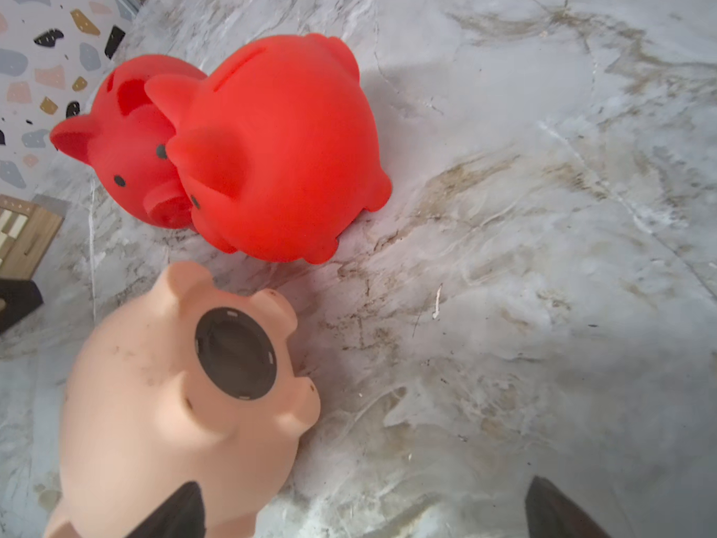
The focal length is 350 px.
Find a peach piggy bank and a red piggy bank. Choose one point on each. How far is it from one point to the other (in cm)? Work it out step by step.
Peach piggy bank: pixel (189, 404), depth ≈ 12.6 cm
Red piggy bank: pixel (273, 150), depth ≈ 16.6 cm
Offset across the image ≈ 10.2 cm
Depth offset = 16.6 − 12.6 = 4.0 cm
Distance = √(offset across the image² + depth offset²) = √(10.2² + 4.0²) = 11.0 cm
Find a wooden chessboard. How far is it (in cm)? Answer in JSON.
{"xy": [11, 242], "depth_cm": 39.7}
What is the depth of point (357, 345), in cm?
20.8
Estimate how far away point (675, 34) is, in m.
0.193
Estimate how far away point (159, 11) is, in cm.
53.8
